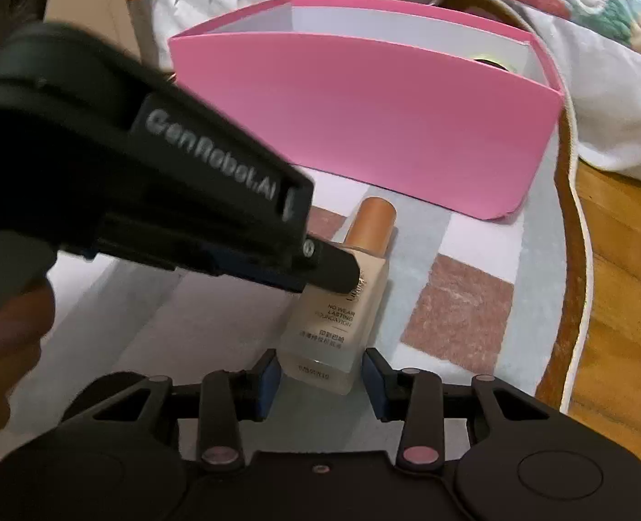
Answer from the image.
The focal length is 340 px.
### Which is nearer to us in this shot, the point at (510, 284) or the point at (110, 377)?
the point at (110, 377)

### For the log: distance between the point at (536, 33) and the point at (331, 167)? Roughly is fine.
11 inches

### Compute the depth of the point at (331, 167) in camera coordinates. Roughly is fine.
10 inches

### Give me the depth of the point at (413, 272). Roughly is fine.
8 inches

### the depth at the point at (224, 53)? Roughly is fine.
8 inches

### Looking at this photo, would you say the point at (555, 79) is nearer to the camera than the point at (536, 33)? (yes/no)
yes

